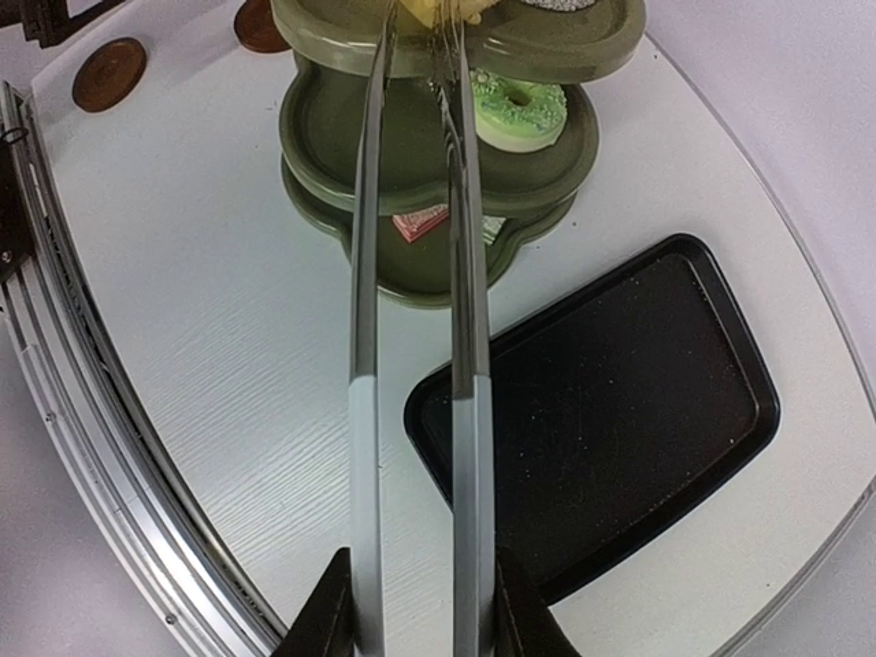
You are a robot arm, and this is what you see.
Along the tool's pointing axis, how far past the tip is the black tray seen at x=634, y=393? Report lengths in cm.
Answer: 28.2 centimetres.
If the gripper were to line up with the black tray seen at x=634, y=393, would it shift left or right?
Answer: Right.
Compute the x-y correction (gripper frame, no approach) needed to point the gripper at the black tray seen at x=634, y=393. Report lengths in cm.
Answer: Right 19.9 centimetres / down 15.1 centimetres.
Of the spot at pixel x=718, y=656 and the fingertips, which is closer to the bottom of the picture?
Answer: The spot at pixel x=718, y=656.
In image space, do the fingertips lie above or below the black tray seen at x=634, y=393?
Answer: Below.
